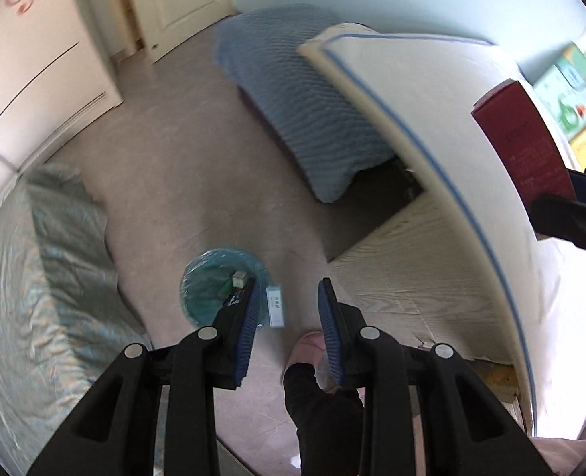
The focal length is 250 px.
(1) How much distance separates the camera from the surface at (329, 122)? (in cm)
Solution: 53.5 cm
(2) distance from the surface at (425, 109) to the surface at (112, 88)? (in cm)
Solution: 139.1 cm
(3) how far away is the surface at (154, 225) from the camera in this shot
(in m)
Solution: 0.827 m
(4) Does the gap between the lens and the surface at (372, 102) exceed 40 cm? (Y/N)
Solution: N
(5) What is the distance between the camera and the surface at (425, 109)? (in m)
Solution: 0.187 m
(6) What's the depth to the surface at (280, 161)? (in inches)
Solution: 37.5 in
